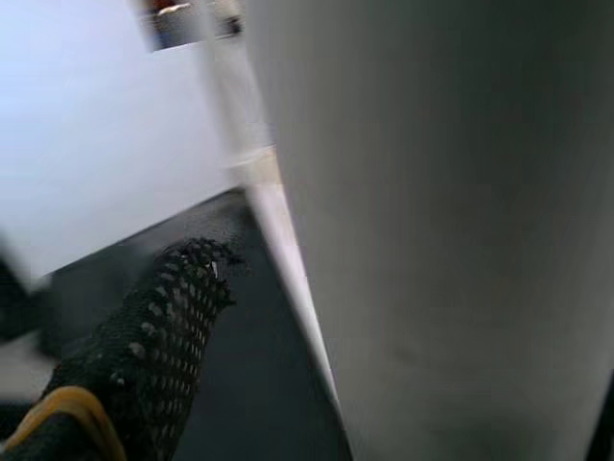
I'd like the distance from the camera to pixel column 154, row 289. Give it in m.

Around 0.068m

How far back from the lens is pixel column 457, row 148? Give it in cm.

Around 4.1cm

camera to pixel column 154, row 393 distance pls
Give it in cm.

Around 6.1cm

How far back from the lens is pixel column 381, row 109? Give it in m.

Around 0.044m

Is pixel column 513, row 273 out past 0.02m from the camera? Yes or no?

Yes

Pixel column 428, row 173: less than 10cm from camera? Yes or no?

Yes

